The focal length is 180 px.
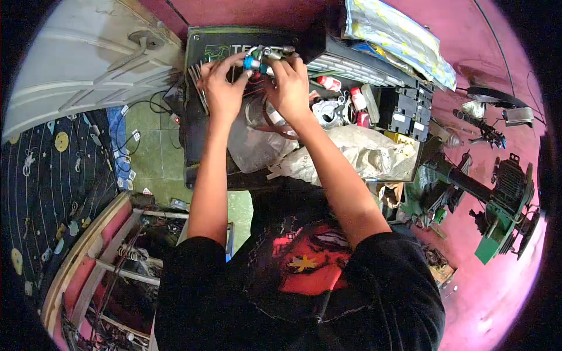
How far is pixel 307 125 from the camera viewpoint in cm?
33.4

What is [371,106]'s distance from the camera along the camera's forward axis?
493 millimetres

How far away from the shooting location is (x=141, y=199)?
1.190 meters

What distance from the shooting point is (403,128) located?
51.3 centimetres

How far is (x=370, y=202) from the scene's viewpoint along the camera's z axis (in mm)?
301

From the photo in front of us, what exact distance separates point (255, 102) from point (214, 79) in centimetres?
21.0

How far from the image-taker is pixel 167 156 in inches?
46.98

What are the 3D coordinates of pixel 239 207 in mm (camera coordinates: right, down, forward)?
(-305, 262, 1473)

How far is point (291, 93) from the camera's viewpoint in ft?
1.023

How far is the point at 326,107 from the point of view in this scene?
481mm

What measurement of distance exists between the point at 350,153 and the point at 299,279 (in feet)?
1.391

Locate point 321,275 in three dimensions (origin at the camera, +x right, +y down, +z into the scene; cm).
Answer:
(6.4, 13.8, 21.9)

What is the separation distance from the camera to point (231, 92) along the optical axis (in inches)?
11.89

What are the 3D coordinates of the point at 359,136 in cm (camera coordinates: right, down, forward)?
(23.7, -11.2, 46.5)
